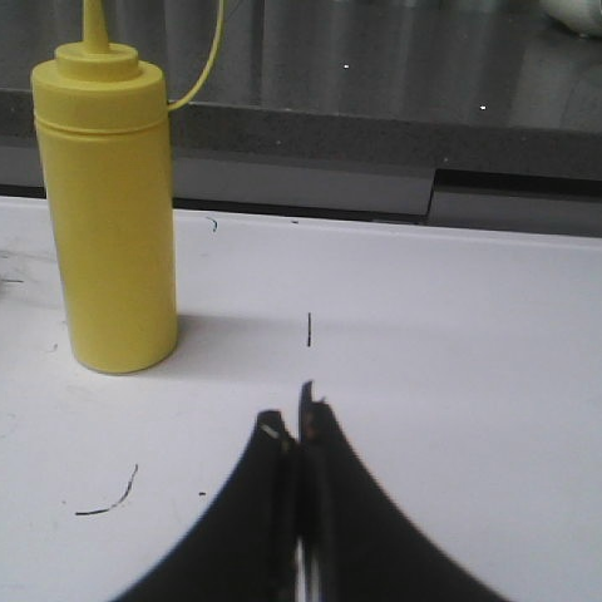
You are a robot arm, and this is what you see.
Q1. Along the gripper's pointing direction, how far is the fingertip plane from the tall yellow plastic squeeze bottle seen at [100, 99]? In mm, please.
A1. About 185mm, forward only.

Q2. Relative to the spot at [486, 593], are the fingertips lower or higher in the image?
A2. The fingertips are higher in the image.

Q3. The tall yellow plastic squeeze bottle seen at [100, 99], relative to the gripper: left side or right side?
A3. Left, judging by the image.

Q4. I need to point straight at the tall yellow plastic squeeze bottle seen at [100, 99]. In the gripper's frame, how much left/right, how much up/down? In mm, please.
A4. It's 85mm left and 52mm up in the gripper's frame.

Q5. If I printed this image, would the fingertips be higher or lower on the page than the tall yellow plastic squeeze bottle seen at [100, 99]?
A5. The fingertips are lower in the image.

